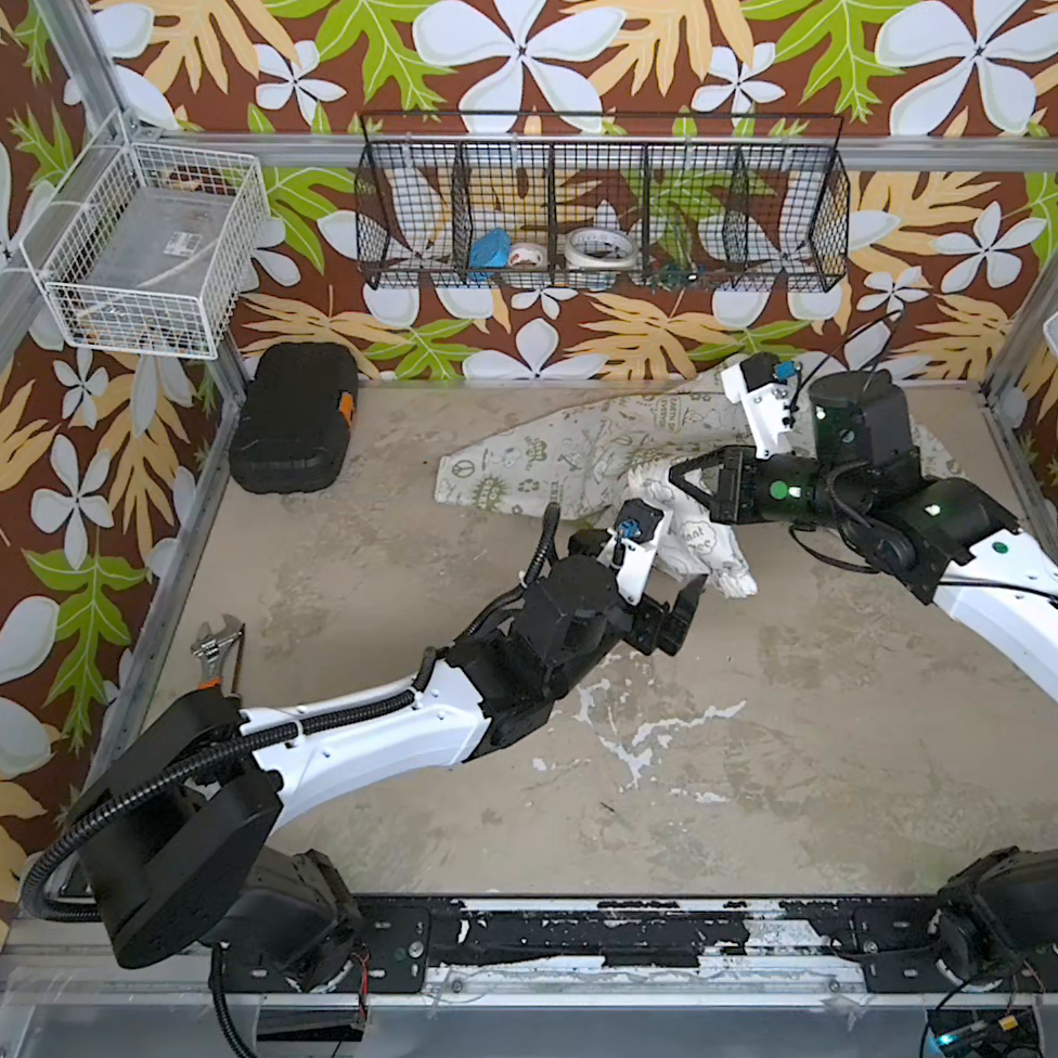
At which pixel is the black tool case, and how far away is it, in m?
(298, 408), 1.124 m
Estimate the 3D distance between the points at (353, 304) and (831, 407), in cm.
79.6
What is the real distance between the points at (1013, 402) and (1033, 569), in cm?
84.8
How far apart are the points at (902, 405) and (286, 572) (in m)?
0.781
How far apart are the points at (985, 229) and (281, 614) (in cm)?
104.3
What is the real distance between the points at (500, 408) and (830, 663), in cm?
59.2
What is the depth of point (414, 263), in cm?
111.2
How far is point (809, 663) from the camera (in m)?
0.950
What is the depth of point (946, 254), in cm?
110.2
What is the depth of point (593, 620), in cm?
60.9
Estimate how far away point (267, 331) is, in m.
1.191
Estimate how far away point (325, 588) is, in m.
1.012
